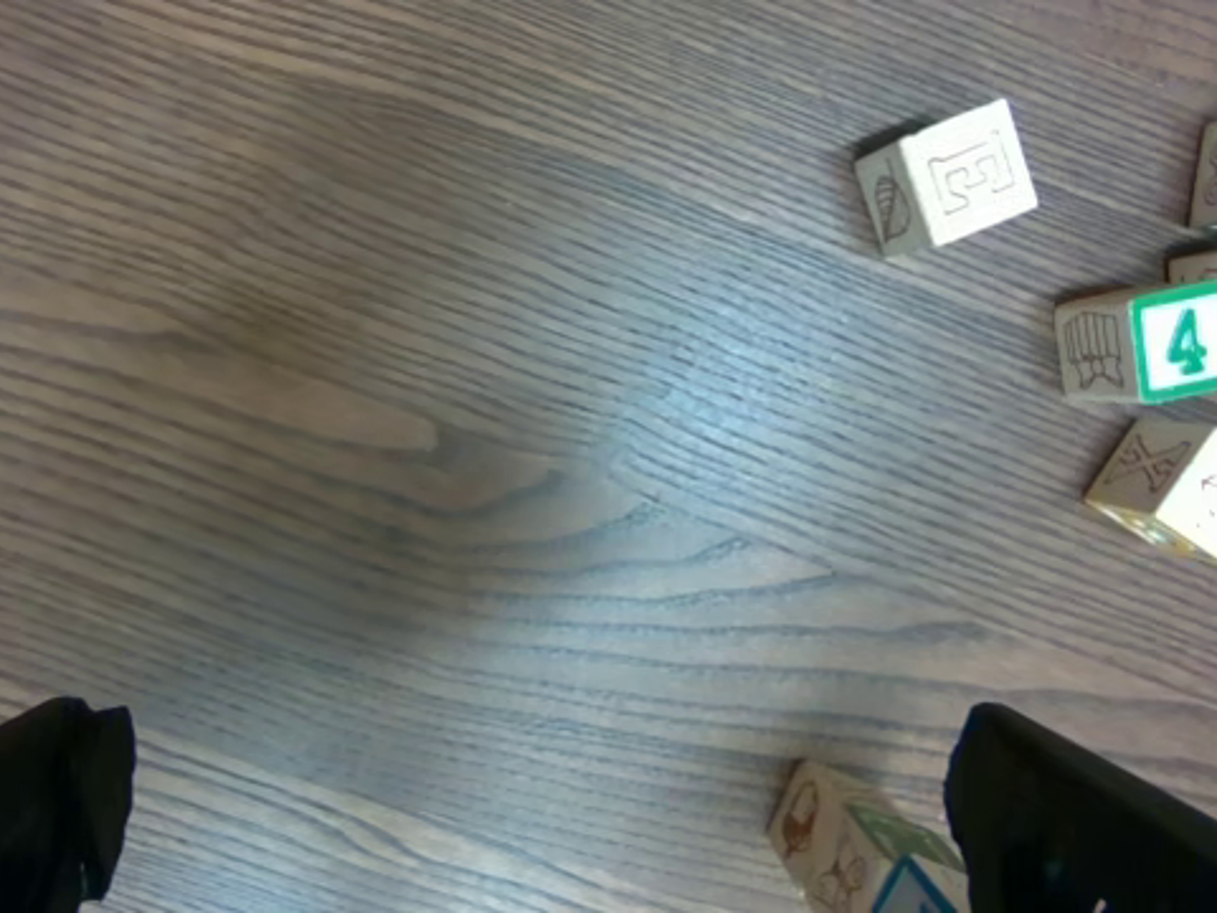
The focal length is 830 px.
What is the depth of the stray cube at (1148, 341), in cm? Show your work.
Actual size: about 3.1 cm
Opposite edges: (1143, 290), (1155, 401)
Apparent size = sqrt((1155 - 1143)^2 + (401 - 290)^2) = 112 px
Distance = focal length * actual size / apparent size = 830 * 3.1 / 112 = 23.0 cm
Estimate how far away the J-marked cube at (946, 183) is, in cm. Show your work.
Actual size: about 2.9 cm
Opposite edges: (926, 131), (967, 234)
Apparent size = sqrt((967 - 926)^2 + (234 - 131)^2) = 111 px
Distance = focal length * actual size / apparent size = 830 * 2.9 / 111 = 21.7 cm
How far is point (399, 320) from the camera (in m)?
0.248
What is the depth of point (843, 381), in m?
0.254
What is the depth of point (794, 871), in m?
0.246
